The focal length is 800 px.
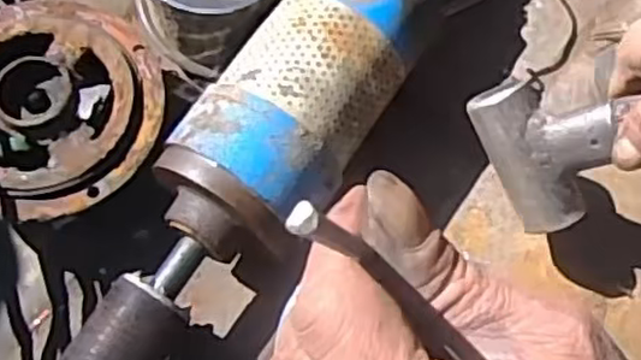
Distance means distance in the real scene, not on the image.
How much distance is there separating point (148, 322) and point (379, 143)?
0.672ft

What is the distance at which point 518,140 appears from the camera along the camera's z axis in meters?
0.47

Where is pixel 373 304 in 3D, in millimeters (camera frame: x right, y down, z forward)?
(12, 28, 183)

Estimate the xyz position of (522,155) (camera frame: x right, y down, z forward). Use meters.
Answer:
(0.119, -0.014, 0.475)

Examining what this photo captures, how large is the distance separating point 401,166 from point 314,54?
121 mm

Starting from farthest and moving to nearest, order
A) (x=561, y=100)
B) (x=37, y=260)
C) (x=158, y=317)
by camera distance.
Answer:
(x=561, y=100) > (x=37, y=260) > (x=158, y=317)

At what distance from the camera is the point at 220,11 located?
0.50 meters

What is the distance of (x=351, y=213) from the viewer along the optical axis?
20.7cm

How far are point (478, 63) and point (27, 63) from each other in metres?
0.31

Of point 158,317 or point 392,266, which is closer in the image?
point 392,266

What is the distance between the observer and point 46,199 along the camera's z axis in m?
0.48

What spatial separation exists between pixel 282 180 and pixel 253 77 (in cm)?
6.6

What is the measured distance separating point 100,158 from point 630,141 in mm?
303

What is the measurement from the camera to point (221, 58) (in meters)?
0.55

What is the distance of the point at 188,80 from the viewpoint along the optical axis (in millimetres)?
569

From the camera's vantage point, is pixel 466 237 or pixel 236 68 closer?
pixel 236 68

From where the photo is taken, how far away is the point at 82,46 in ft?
1.68

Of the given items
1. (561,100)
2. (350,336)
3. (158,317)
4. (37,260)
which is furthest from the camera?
(561,100)

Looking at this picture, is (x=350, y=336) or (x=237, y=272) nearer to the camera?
(x=350, y=336)

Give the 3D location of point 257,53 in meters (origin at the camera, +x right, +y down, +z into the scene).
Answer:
(-0.037, -0.076, 0.479)

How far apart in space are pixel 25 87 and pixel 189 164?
13.1cm

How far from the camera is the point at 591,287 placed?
0.54m

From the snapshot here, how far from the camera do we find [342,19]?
477 mm
